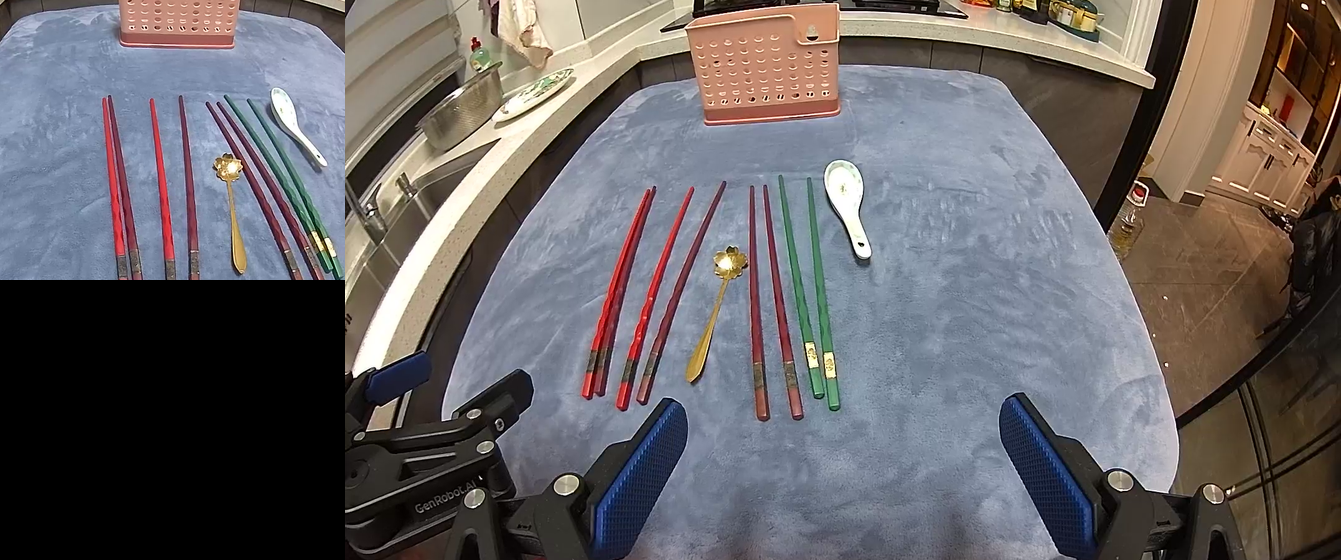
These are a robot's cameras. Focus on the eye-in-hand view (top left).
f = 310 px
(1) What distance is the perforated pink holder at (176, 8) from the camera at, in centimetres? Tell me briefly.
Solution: Looking through the camera, the perforated pink holder at (176, 8) is about 43.2 centimetres away.
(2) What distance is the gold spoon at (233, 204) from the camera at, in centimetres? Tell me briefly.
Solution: Looking through the camera, the gold spoon at (233, 204) is about 27.2 centimetres away.
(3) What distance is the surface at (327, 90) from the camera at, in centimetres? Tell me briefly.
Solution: Looking through the camera, the surface at (327, 90) is about 44.6 centimetres away.
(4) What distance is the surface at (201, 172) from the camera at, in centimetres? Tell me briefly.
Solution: Looking through the camera, the surface at (201, 172) is about 29.5 centimetres away.
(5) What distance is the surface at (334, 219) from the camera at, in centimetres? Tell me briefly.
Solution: Looking through the camera, the surface at (334, 219) is about 27.3 centimetres away.
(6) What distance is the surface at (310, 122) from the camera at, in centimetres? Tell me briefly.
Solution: Looking through the camera, the surface at (310, 122) is about 37.6 centimetres away.
